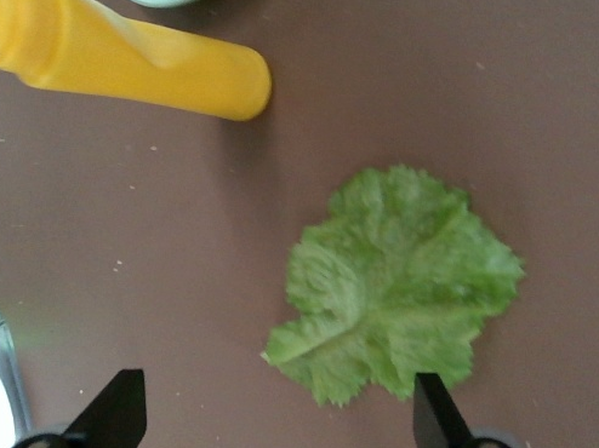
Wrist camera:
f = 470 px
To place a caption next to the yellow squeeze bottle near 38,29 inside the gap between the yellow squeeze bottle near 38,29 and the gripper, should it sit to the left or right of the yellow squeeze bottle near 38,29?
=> Right
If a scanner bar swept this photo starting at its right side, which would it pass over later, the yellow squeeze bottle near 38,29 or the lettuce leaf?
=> The yellow squeeze bottle
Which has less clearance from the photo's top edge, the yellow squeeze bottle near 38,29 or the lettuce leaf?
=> The yellow squeeze bottle
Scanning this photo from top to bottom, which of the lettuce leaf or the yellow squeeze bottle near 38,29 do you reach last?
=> The lettuce leaf
